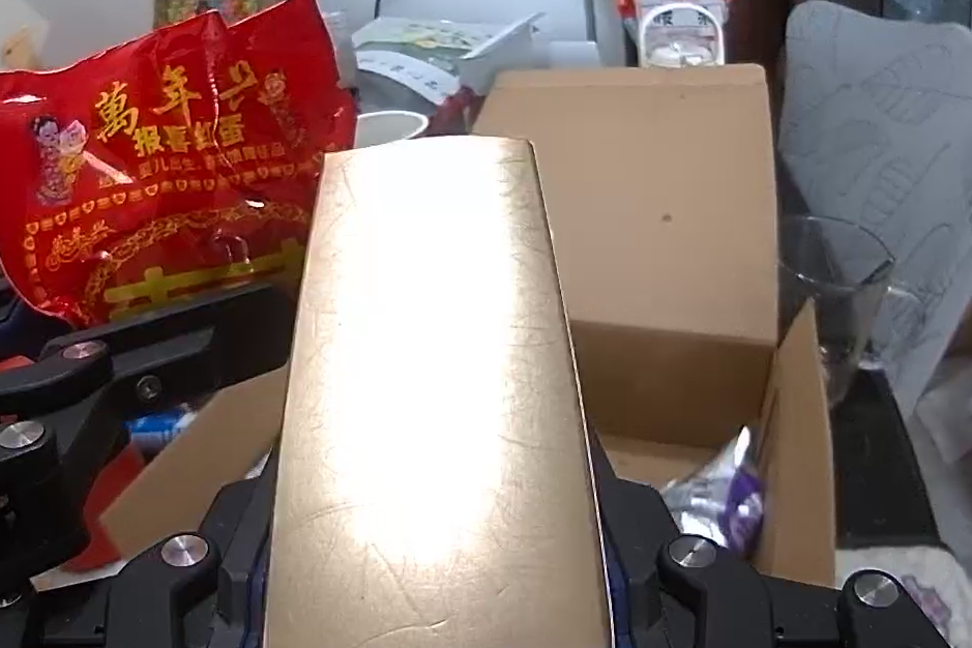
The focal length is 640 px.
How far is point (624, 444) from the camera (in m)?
0.364
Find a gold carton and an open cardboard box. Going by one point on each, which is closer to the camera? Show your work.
Gold carton: at (443, 402), depth ≈ 8.9 cm
Open cardboard box: at (671, 195), depth ≈ 38.1 cm
Depths: 8.9 < 38.1
Answer: gold carton
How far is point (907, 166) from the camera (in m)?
0.466
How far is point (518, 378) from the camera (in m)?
0.090
